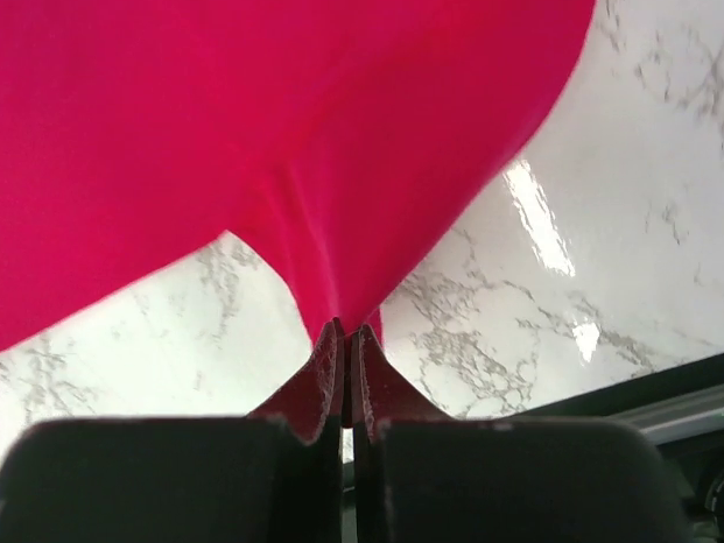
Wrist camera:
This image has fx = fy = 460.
The photo places the point at x=415, y=359 at a depth of 9.7 inches.
Looking at the point at x=170, y=247 and the point at x=680, y=36, the camera sits closer to the point at x=680, y=36.
The point at x=545, y=58 and the point at x=415, y=359 are 6.2 inches apart.
In this photo, of the point at x=575, y=260 and the point at x=280, y=378, the one closer to the camera is the point at x=575, y=260.
Along the camera's viewing axis, the point at x=545, y=58 is 8.0 inches out.
